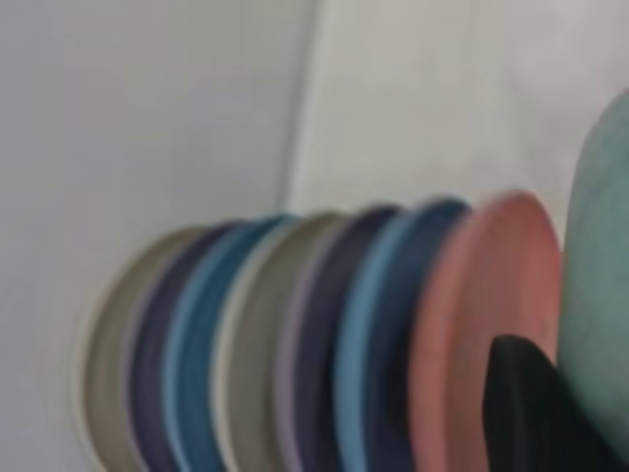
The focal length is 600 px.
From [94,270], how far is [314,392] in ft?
1.05

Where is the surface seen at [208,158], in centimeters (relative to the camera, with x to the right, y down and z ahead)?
(-11.0, -8.3, 59.2)

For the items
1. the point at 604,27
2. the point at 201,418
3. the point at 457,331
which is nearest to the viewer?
the point at 457,331

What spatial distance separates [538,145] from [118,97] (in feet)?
1.18

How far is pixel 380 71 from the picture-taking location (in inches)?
22.60

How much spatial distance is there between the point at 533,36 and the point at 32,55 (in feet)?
1.35

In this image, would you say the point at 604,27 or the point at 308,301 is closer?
the point at 308,301

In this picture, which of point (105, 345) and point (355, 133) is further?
point (355, 133)

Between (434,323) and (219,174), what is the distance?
38.5cm

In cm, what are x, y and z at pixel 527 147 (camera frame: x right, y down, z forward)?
(16.0, -7.5, 47.1)

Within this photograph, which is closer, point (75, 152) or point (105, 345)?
point (105, 345)

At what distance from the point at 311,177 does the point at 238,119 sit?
9.5 centimetres

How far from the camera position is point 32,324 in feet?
1.69

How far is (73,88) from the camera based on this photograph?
1.706ft

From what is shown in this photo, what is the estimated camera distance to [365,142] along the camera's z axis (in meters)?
0.56

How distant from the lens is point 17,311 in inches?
20.01

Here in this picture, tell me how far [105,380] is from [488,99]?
36.2cm

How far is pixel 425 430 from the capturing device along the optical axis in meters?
0.24

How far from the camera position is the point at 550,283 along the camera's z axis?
0.38 m

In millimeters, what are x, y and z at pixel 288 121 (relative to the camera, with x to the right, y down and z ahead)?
(-33, -124, 613)

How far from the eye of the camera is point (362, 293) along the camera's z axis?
0.29 meters

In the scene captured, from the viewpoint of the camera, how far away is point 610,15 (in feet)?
1.53

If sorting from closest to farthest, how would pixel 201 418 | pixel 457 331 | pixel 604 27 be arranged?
pixel 457 331 < pixel 201 418 < pixel 604 27
